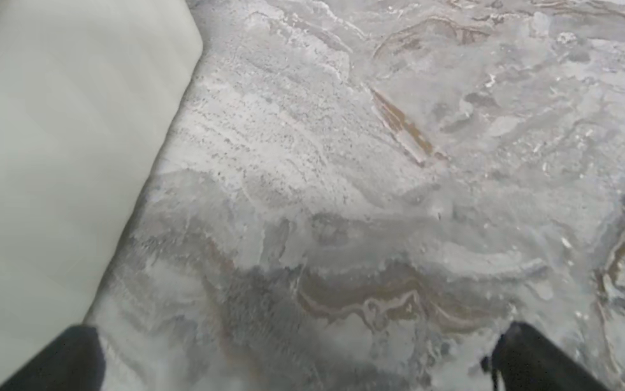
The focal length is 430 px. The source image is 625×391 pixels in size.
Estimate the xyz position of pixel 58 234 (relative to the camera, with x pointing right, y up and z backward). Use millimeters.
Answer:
(-104, -14, -178)

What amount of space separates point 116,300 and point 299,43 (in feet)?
0.549

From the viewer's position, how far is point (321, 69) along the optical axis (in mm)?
249

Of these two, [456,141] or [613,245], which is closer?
[613,245]

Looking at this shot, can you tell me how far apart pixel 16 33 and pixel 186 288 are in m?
0.125

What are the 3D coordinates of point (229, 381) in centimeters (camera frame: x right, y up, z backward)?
(-3.4, -6.9, -19.2)

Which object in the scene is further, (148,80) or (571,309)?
(148,80)

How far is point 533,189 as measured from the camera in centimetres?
19.8

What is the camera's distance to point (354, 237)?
0.205 metres

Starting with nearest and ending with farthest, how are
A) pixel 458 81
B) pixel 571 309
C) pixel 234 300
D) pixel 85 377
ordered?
pixel 85 377
pixel 571 309
pixel 234 300
pixel 458 81

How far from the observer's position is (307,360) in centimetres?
19.0

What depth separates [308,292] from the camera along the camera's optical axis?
20.0 cm

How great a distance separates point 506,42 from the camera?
0.232 meters

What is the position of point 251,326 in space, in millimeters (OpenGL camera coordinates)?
(-27, -51, -199)

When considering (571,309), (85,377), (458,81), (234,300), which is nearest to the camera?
(85,377)

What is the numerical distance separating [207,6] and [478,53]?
188mm

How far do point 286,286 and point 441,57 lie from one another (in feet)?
0.472

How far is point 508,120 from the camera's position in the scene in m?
0.213

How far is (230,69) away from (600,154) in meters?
0.202

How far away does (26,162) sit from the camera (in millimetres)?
152

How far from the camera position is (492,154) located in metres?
0.208

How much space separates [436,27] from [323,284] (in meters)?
0.154
